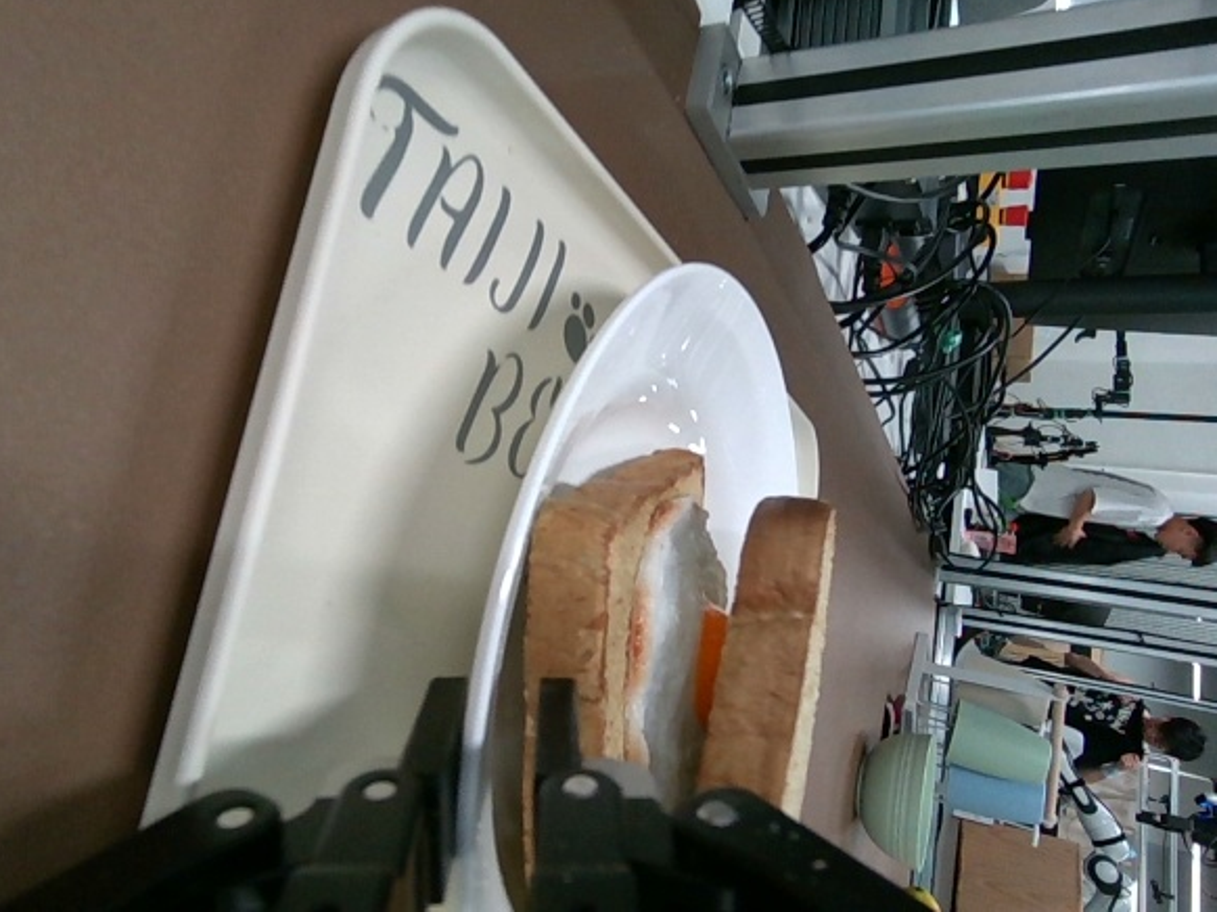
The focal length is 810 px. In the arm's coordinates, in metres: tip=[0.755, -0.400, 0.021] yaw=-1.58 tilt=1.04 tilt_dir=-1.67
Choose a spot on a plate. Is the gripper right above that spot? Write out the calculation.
Plate: pixel (680, 369)
Going straight down, the gripper lands at: (503, 725)
Error right in the image ≈ 0.108 m
Error up in the image ≈ 0.062 m
Image right, in the arm's axes = (cos(yaw), sin(yaw)) = (cos(-1.58), sin(-1.58)) = (-0.009, -1.000)
Image up, in the arm's axes = (-sin(yaw), cos(yaw)) = (1.000, -0.009)
Move = error right × image right + error up × image up = 0.108 × (-0.009, -1.000) + 0.062 × (1.000, -0.009) = (0.061, -0.109) m
New position = tip + move = (0.755, -0.400) + (0.061, -0.109) = (0.816, -0.509) m
Length of the move = √(0.061² + (-0.109)²) = 0.125 m
Lined up (within 0.02 m)? 0.125 ≥ 0.02, so no
